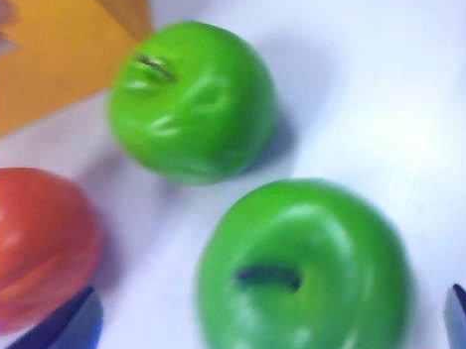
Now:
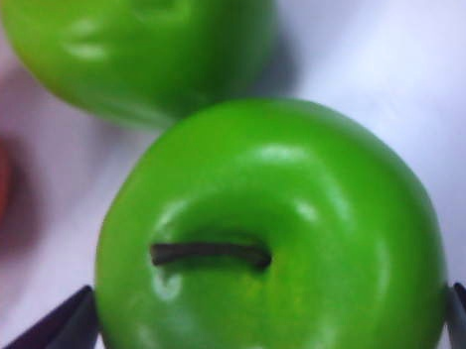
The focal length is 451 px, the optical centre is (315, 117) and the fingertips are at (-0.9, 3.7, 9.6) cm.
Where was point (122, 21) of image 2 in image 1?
[187, 112]
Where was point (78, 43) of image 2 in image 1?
[160, 129]
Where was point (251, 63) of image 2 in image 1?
[264, 130]
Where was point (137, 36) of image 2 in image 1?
[196, 120]
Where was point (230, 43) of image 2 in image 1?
[250, 118]
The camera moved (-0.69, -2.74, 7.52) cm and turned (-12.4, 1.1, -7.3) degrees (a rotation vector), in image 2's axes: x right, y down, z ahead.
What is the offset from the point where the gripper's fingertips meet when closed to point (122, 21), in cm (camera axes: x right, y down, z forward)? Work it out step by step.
Same point in image 1: (187, 112)
Lens distortion: small
Without the rotation = (187, 112) rotated by (12.4, -1.1, 7.3) degrees = (182, -5)
Shift in x = 182 - 122 = 60 px
Pixels from centre = 182 - 315 = -133 px
Depth = (focal length × move right - pixels from centre × move ahead) / shift = (451 × (-0.69) - (-133) × 7.52) / 60 = (-311.19 - (-1000.16)) / 60 = 688.97 / 60 = 11.5 cm
Right of the camera = (x - centre x) × depth / focal length = (122 - 315) × 11.5 / 451 = -4.9 cm
Down from the camera = (y - centre y) × depth / focal length = (21 - 117) × 11.5 / 451 = -2.4 cm
Offset = (right, down, depth) - fingertips = (-4.9, -2.4, 11.5) - (-0.9, 3.7, 9.6) = (-4.0, -6.1, 1.9) cm
Between the fingers? no
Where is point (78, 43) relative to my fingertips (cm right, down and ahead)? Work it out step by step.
Same point in image 1: (160, 129)
Lens distortion: small
Without the rotation = (160, 129) rotated by (12.4, -1.1, 7.3) degrees = (153, 9)
Shift in x = 153 - 78 = 75 px
Pixels from centre = 153 - 315 = -162 px
Depth = (focal length × move right - pixels from centre × move ahead) / shift = (451 × (-0.69) - (-162) × 7.52) / 75 = (-311.19 - (-1218.24)) / 75 = 907.05 / 75 = 12.1 cm
Right of the camera = (x - centre x) × depth / focal length = (78 - 315) × 12.1 / 451 = -6.4 cm
Down from the camera = (y - centre y) × depth / focal length = (43 - 117) × 12.1 / 451 = -2.0 cm
Offset = (right, down, depth) - fingertips = (-6.4, -2.0, 12.1) - (-0.9, 3.7, 9.6) = (-5.5, -5.7, 2.5) cm
Between the fingers? no
